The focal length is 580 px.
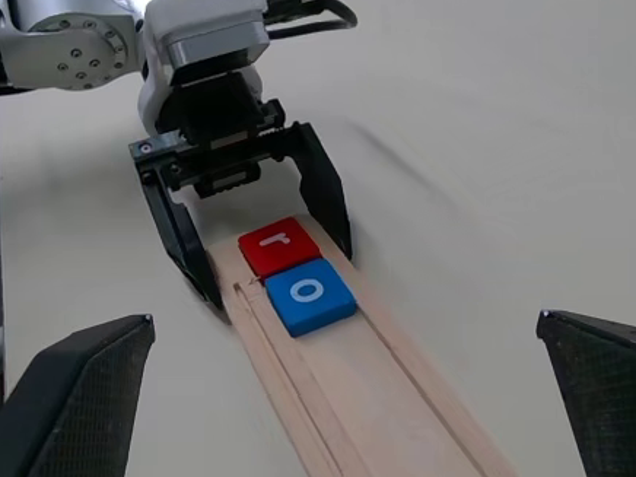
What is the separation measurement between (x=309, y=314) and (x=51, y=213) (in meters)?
0.187

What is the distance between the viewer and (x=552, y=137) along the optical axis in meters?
0.345

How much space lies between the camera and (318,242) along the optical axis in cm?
28.4

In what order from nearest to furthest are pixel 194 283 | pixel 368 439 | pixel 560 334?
pixel 560 334 < pixel 368 439 < pixel 194 283

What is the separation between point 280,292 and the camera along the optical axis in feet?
0.840

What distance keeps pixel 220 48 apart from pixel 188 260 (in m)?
0.094

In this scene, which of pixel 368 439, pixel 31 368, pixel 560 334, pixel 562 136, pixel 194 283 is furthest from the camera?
pixel 562 136

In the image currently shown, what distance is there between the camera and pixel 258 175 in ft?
1.019

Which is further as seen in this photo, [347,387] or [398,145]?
[398,145]

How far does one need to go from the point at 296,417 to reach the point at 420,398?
1.89 inches

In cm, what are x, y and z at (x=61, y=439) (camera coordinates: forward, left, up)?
(6.2, 2.9, -2.3)

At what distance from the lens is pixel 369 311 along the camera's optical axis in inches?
9.90

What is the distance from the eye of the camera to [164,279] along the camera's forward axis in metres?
0.284

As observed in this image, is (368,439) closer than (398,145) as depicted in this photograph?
Yes

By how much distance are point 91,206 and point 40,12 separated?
10.8 centimetres

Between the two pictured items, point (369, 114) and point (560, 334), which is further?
point (369, 114)

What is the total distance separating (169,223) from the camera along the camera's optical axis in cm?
27.1

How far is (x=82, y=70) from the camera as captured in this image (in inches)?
12.22

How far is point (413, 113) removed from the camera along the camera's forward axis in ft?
1.237

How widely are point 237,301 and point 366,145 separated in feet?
0.464

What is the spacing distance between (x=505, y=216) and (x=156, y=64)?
7.15 inches

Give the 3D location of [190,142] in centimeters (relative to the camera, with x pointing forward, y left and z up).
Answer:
(26.5, 5.9, 4.4)

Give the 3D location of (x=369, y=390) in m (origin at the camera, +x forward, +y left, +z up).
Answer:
(0.222, -0.020, -0.059)
